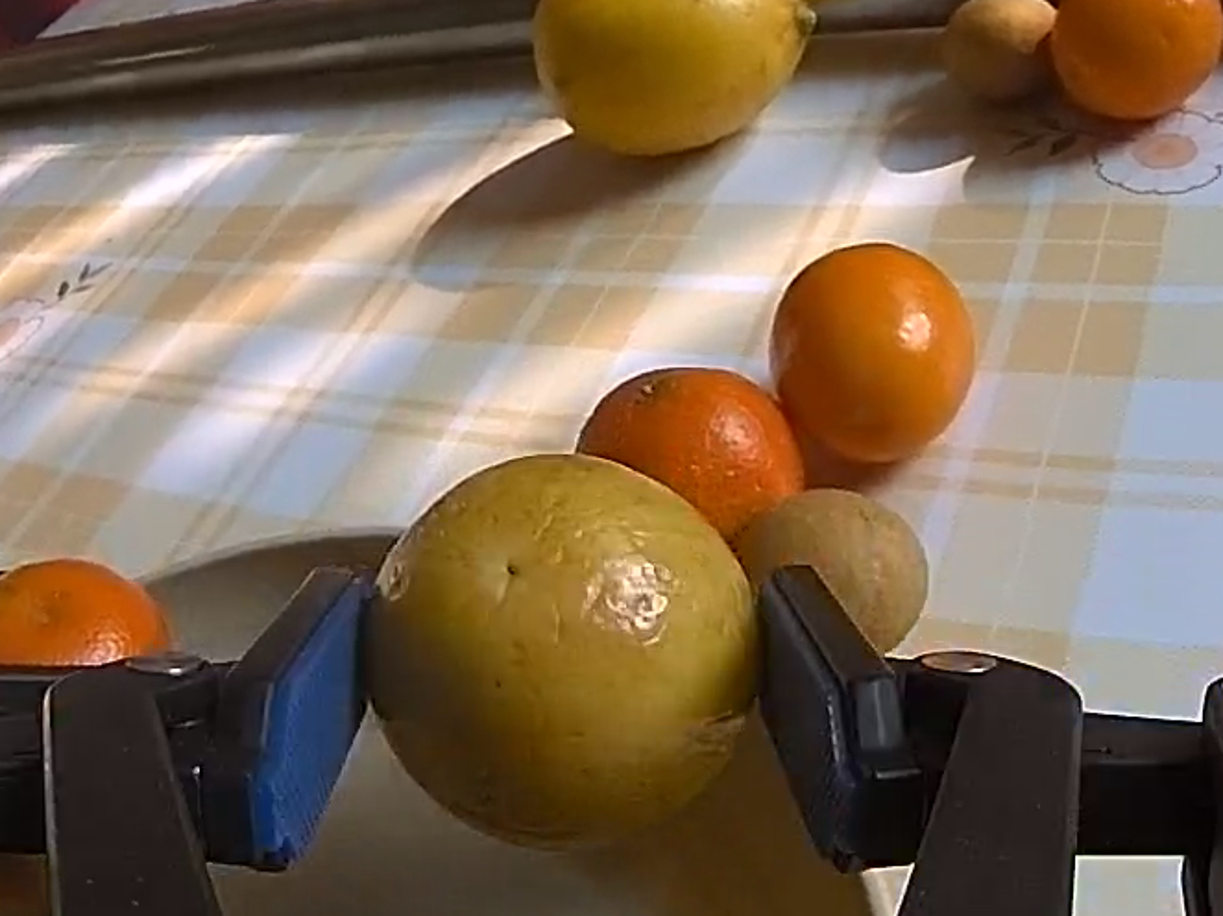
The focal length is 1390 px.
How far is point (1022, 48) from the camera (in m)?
0.28
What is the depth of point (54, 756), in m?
0.08
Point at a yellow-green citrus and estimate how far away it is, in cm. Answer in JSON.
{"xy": [564, 669], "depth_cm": 11.6}
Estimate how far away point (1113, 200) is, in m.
0.26
